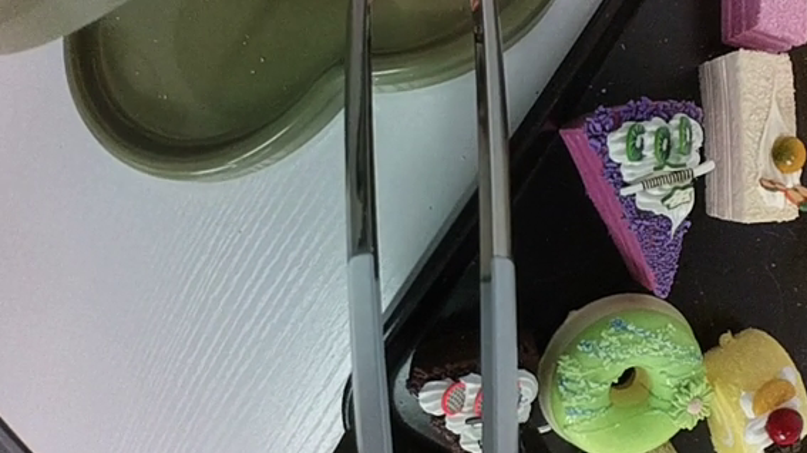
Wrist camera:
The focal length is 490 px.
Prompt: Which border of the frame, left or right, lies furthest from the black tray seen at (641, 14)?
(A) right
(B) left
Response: (B)

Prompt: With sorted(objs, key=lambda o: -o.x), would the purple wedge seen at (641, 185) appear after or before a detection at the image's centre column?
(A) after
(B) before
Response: (B)

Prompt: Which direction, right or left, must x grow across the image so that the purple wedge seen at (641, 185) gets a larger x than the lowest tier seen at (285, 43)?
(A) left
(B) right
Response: (B)

